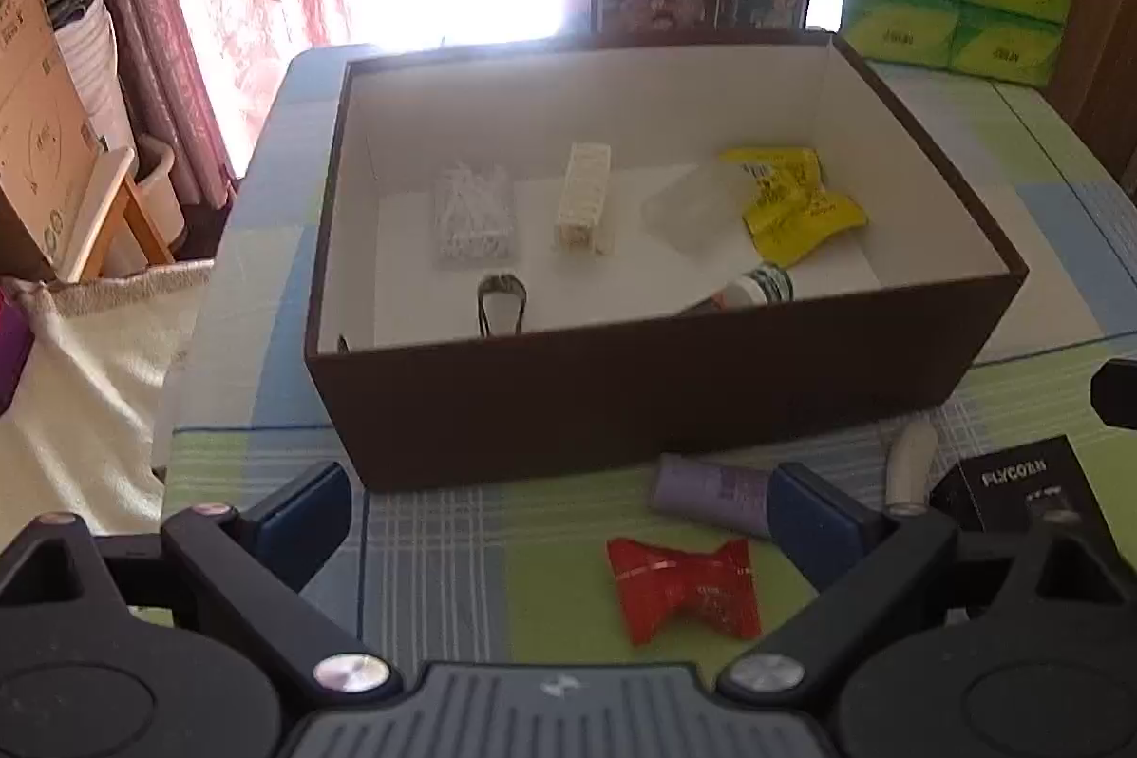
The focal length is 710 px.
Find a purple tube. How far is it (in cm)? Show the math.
Position in the image: (713, 492)
Endpoints: (709, 526), (719, 463)
Apparent span = √((719 − 709)² + (526 − 463)²) = 64 px
Physical span ≈ 3.2 cm
Distance = focal length × physical span / apparent span = 710 × 3.2 / 64 = 35.5 cm
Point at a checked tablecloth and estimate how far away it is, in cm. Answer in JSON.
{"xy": [442, 548], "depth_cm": 33.8}
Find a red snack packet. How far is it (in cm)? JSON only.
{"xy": [683, 590], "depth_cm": 29.7}
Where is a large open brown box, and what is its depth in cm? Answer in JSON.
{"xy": [651, 401], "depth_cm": 32.3}
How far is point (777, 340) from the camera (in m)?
0.30
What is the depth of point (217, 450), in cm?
37.3
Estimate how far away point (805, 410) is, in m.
0.35
